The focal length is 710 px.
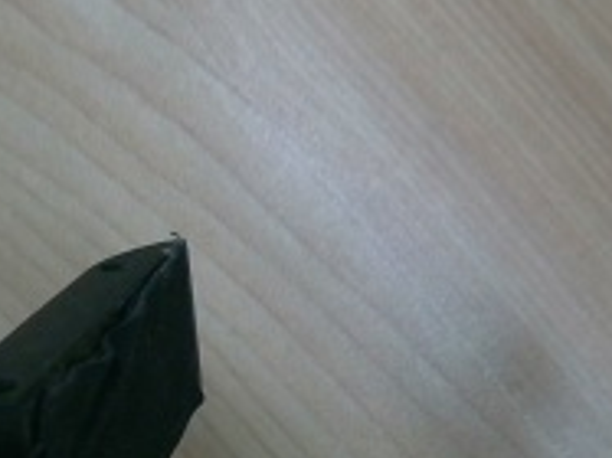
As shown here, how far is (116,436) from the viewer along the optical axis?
79 millimetres

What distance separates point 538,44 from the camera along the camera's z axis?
6.26 inches

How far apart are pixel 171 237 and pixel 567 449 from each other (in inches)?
3.64

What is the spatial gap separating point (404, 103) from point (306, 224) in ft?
0.114

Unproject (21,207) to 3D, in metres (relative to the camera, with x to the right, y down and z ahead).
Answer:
(-0.055, -0.004, 0.151)

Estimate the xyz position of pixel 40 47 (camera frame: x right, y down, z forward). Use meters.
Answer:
(-0.054, -0.038, 0.158)

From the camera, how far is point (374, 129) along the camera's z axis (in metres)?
0.155

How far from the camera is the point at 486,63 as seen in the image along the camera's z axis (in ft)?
0.518

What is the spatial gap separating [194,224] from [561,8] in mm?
98

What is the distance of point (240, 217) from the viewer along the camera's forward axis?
15.1 centimetres

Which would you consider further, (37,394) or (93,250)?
(93,250)

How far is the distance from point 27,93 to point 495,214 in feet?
0.328

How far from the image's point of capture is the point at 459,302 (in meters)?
0.147

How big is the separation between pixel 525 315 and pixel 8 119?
0.372 feet

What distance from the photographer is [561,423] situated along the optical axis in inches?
5.58

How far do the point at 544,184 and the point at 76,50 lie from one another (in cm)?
10.4

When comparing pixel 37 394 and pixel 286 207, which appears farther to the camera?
pixel 286 207

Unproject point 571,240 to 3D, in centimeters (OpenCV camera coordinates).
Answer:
(5.8, 0.3, 15.0)

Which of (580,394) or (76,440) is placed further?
(580,394)

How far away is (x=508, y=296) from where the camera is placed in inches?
5.79

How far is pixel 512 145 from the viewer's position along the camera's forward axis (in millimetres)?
154
